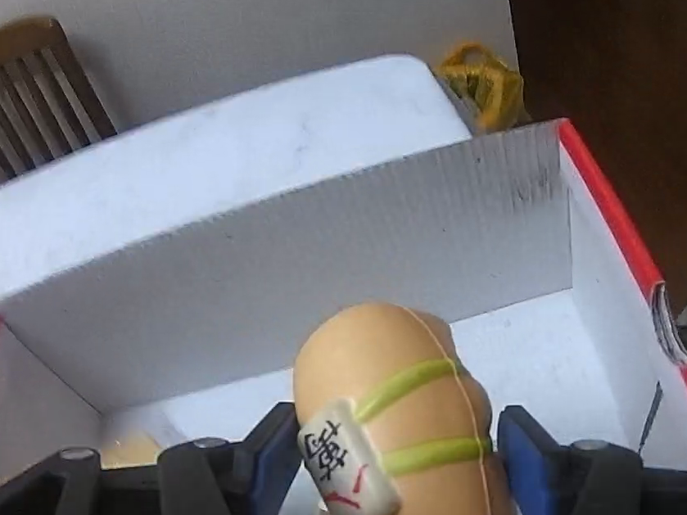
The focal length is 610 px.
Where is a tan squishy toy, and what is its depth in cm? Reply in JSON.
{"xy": [404, 467], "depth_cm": 11.1}
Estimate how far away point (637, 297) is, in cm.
17.9
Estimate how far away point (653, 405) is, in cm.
19.1
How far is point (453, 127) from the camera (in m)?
0.41
